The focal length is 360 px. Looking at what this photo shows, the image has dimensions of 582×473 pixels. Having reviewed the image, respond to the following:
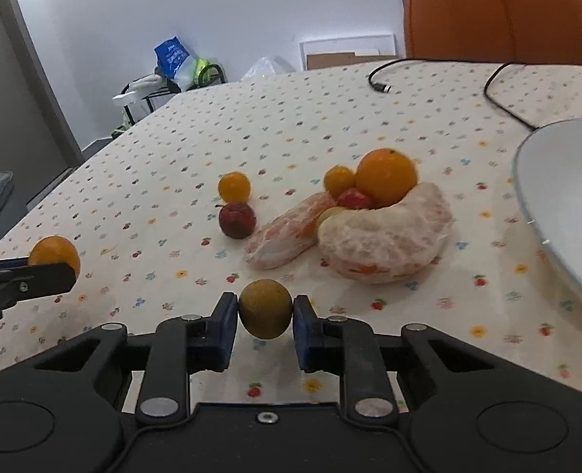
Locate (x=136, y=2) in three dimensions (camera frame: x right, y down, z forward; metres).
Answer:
(-0.876, -1.346, 1.661)

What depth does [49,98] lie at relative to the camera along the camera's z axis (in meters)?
2.099

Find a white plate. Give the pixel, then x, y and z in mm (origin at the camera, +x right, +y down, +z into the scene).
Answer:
[575,194], at (190, -24, 188)

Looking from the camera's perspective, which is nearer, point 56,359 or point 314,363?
point 56,359

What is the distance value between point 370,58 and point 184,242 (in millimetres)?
1529

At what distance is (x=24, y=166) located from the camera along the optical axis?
208.8cm

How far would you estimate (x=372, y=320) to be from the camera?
173 millimetres

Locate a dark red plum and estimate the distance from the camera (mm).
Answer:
(236,220), 238 mm

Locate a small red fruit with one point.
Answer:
(353, 200)

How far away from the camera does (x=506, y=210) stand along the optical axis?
207 mm

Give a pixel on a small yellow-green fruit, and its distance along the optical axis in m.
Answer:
(265, 308), 0.135 m

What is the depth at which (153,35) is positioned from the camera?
1790 mm

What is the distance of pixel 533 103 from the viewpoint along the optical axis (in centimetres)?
30.2

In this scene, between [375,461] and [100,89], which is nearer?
[375,461]

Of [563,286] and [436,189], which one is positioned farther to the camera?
[436,189]

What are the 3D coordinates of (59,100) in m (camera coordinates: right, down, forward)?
(-1.757, -1.020, 2.243)

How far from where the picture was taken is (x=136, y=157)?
0.403 metres

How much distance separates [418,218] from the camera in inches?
7.68

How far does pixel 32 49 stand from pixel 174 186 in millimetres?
2634

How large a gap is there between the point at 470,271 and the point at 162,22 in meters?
2.127

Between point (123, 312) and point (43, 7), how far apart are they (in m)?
2.864
